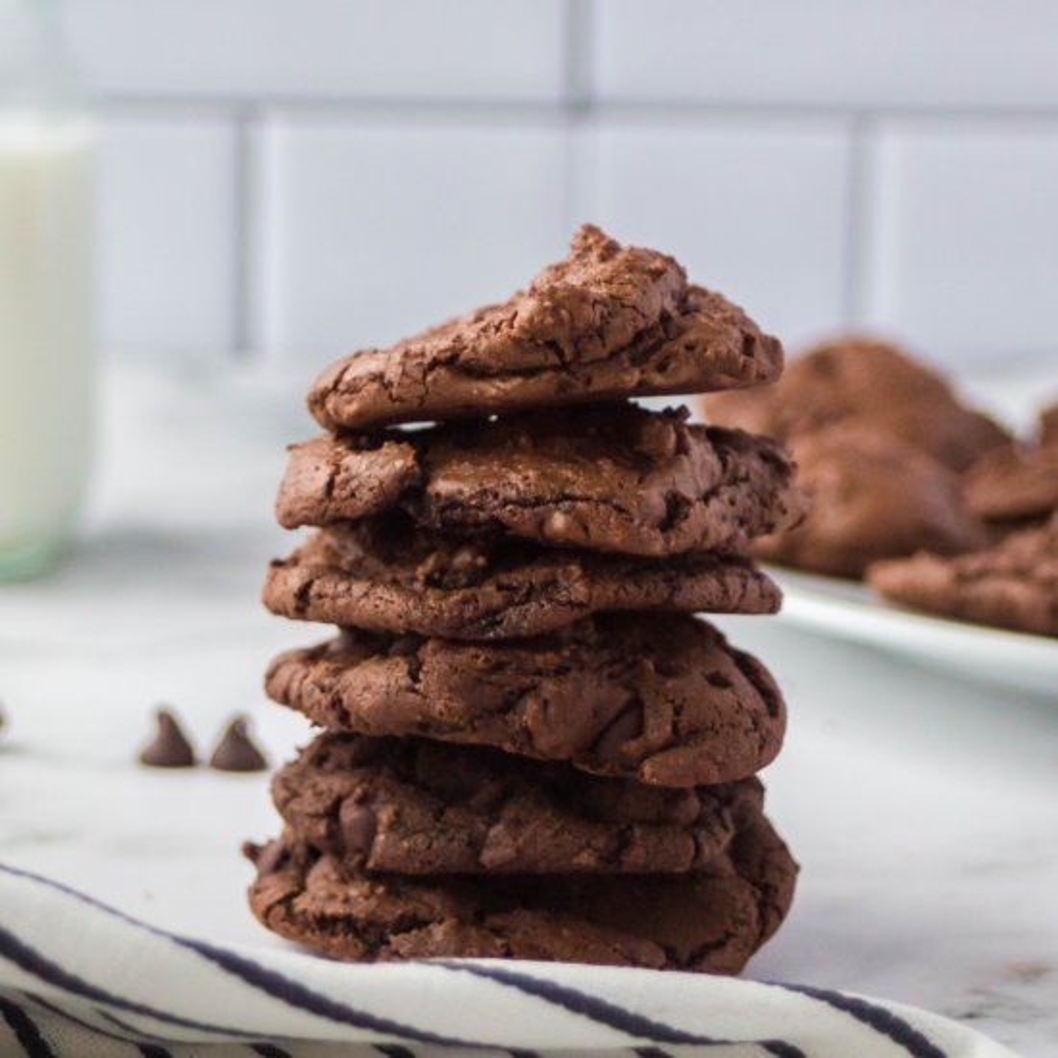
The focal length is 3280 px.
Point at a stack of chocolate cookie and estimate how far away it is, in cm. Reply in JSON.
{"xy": [531, 637], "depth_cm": 42.3}
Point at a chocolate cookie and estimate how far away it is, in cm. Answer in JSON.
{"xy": [535, 908], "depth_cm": 43.4}
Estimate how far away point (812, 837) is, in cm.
49.4
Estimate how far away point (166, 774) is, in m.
0.515
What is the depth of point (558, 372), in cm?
41.1
